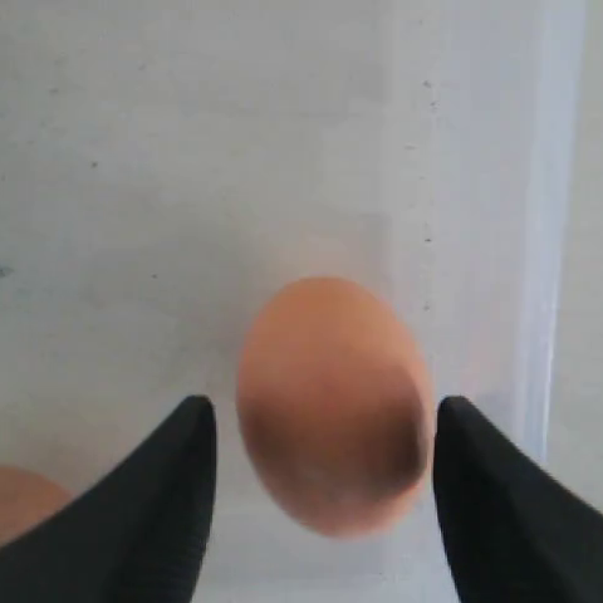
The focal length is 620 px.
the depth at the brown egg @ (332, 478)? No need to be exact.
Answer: 12 cm.
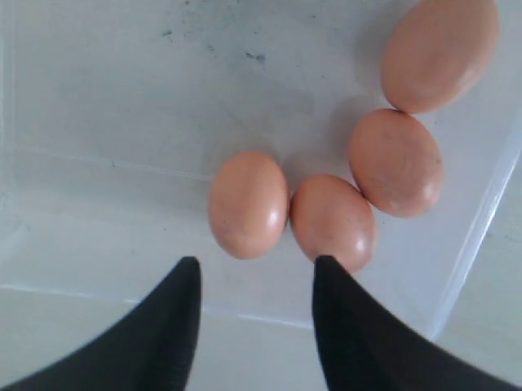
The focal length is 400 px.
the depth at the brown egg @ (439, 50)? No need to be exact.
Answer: 17 cm.
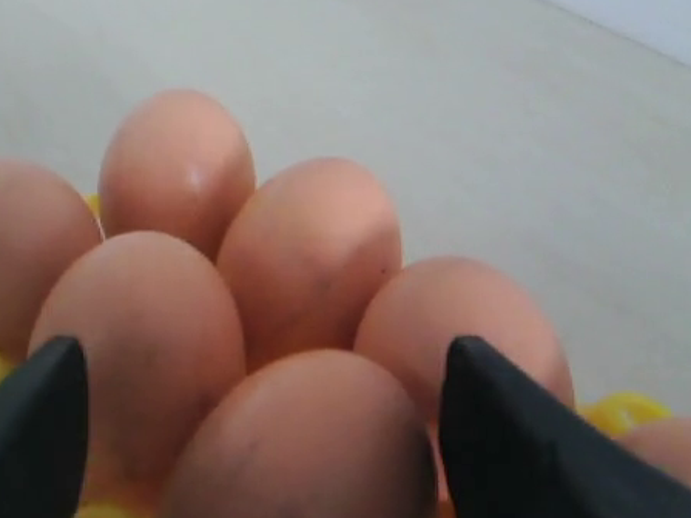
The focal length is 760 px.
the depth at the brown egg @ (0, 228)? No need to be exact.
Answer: 16 cm.
